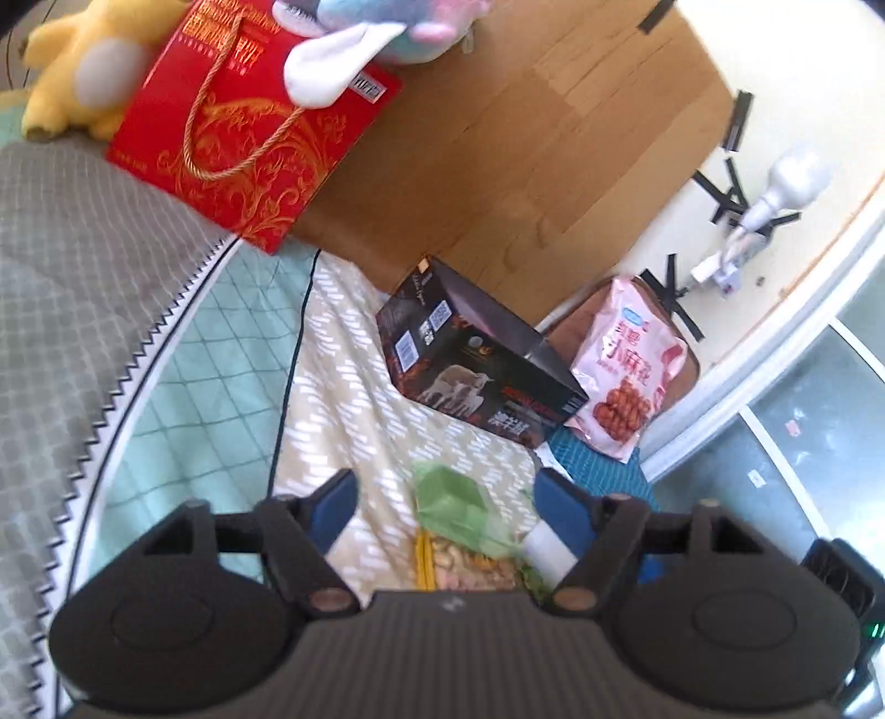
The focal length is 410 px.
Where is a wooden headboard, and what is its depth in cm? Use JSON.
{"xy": [526, 138], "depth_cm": 40.4}
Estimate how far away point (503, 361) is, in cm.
34.6
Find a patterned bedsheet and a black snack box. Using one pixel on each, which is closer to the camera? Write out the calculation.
Patterned bedsheet: at (343, 387), depth ~ 28.9 cm
Black snack box: at (475, 360), depth ~ 33.7 cm
Depths: 28.9 < 33.7
Closer: patterned bedsheet
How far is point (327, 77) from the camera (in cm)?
21.8
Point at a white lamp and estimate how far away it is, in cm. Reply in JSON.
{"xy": [775, 193], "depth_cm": 38.5}
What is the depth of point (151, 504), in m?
0.132
